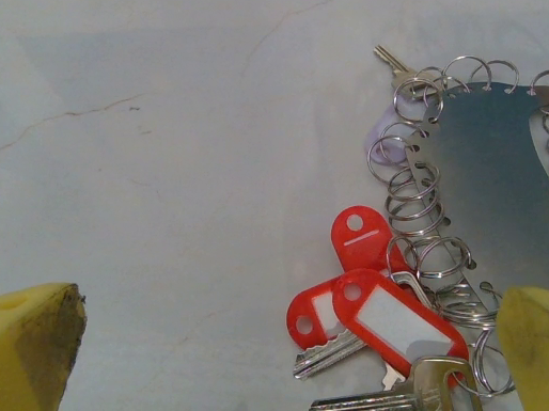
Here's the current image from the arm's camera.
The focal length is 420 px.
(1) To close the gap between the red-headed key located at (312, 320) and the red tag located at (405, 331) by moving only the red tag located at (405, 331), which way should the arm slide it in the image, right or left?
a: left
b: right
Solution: a
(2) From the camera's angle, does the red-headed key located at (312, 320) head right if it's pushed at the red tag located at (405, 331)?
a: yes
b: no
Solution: a
